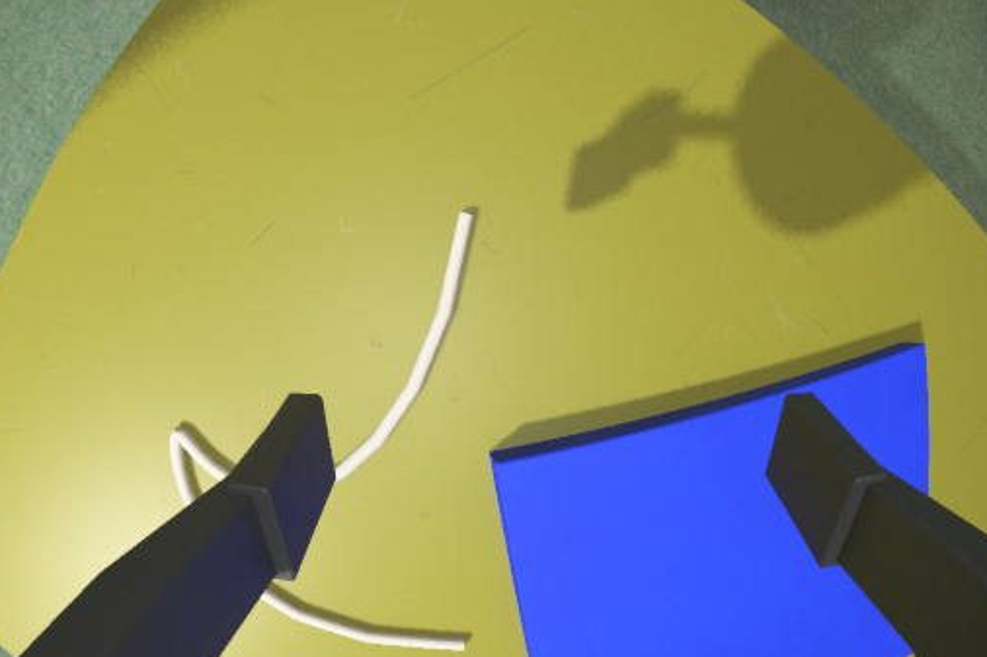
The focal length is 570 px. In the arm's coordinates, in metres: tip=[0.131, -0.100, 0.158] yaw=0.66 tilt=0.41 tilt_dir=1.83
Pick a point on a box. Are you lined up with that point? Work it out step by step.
Box: at (697, 566)
Spot straight below the gripper: (481, 375)
Offset right in the picture: about 0.094 m
Offset up in the picture: about -0.088 m
Picture right, in the arm's axes = (cos(yaw), sin(yaw)) = (cos(0.66), sin(0.66)) = (0.790, 0.613)
Picture up, in the arm's axes = (-sin(yaw), cos(yaw)) = (-0.613, 0.790)
Move = offset right * picture right + offset up * picture up = 0.094 * (0.790, 0.613) + (-0.088) * (-0.613, 0.790) = (0.128, -0.012) m
Target = tip + move = (0.131, -0.100) + (0.128, -0.012) = (0.259, -0.112) m
Length of the move = sqrt(0.128^2 + (-0.012)^2) = 0.129 m
Lined up (within 0.02 m)? 0.129 >= 0.02, so no
